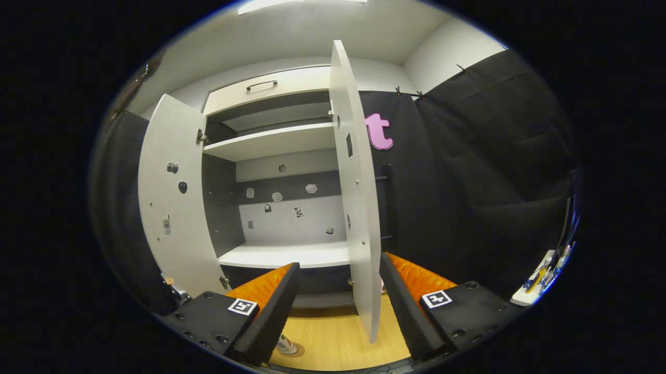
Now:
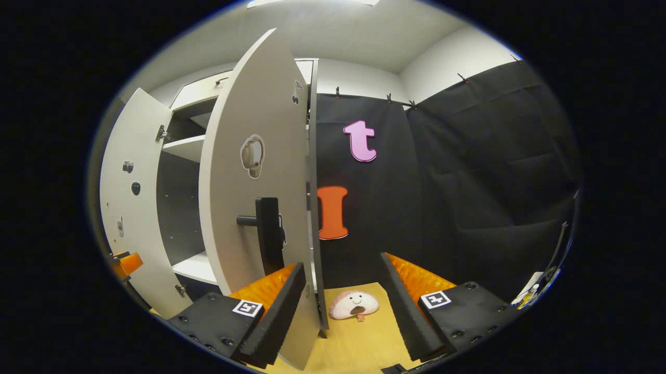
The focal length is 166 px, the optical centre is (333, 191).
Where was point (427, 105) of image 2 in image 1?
[434, 94]
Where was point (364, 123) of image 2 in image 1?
[379, 115]
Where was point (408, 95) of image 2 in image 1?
[415, 85]
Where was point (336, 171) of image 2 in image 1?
hidden
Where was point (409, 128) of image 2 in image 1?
[419, 116]
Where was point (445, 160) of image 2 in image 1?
[455, 144]
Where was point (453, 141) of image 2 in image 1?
[460, 126]
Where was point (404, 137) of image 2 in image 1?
[416, 125]
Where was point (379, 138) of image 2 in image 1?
[394, 128]
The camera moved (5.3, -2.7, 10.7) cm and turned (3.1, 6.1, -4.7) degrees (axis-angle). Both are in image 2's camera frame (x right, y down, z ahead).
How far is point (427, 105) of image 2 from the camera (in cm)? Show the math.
Same point in image 1: (434, 94)
Lens distortion: too large to triangulate
Depth by eye: about 90.0 cm
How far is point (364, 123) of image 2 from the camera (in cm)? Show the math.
Same point in image 1: (379, 115)
Lens distortion: too large to triangulate
Depth by eye: about 100.2 cm
